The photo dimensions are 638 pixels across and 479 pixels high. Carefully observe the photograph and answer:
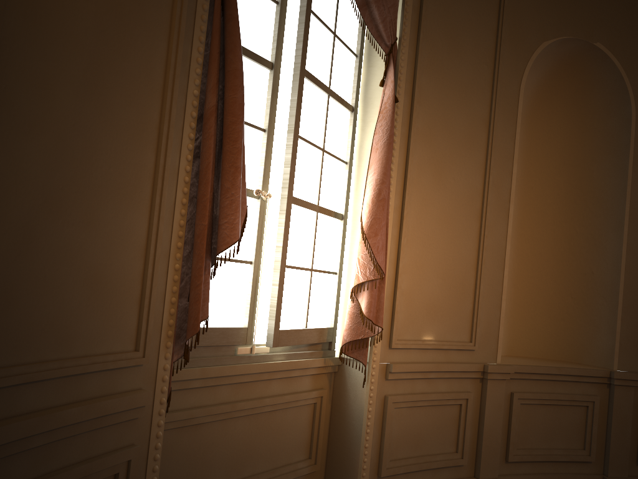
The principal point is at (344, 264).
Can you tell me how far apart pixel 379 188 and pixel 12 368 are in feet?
6.37

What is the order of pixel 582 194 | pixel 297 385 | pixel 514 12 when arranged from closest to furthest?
1. pixel 297 385
2. pixel 514 12
3. pixel 582 194

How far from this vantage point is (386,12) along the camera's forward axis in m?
2.97

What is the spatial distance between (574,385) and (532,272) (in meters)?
0.89

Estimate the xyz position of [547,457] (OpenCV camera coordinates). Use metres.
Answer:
(1.35, 1.28, 3.67)

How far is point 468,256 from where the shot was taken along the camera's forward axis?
344cm

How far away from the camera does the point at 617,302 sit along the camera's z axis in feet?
12.7

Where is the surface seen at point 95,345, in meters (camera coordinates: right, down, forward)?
(-0.74, 0.24, 1.63)

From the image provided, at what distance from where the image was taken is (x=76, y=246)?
5.04 ft

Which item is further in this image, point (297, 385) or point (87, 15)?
point (297, 385)

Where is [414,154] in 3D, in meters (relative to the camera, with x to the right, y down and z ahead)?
(0.40, -0.63, 3.17)

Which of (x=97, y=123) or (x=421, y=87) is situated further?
(x=421, y=87)

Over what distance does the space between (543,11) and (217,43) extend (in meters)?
2.64

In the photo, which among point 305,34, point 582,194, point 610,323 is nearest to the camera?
point 305,34

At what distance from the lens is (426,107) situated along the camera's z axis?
127 inches

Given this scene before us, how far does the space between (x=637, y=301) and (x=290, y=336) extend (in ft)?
8.54

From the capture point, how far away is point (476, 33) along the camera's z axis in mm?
3445

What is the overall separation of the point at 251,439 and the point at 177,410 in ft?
1.64

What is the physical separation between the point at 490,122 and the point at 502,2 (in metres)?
0.78

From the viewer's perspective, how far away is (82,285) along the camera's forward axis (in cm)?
157

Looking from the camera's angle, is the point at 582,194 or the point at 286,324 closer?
the point at 286,324

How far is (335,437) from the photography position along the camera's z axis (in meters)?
3.14

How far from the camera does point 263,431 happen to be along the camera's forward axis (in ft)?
8.96
